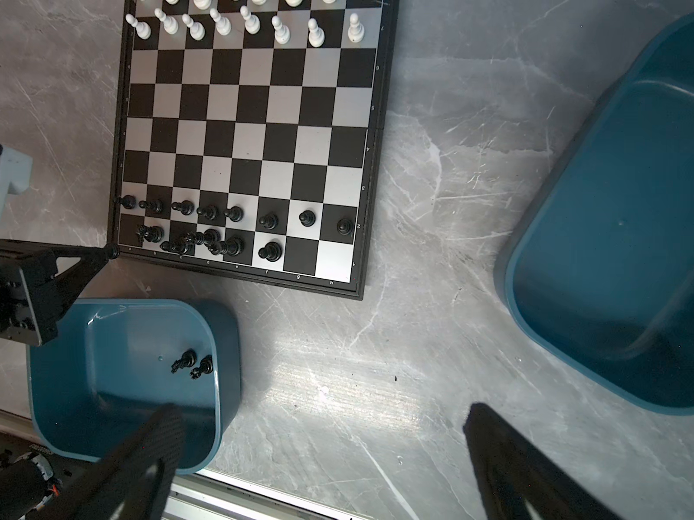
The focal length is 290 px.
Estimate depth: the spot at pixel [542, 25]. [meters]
Approx. 0.280 m.
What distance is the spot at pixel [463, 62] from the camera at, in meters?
Approx. 0.290 m.
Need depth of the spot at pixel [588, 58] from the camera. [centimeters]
Approx. 27.7 cm.
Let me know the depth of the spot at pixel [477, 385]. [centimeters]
Approx. 30.5 cm.
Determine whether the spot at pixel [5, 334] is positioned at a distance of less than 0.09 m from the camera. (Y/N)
N.
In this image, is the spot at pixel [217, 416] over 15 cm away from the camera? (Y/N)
Y.
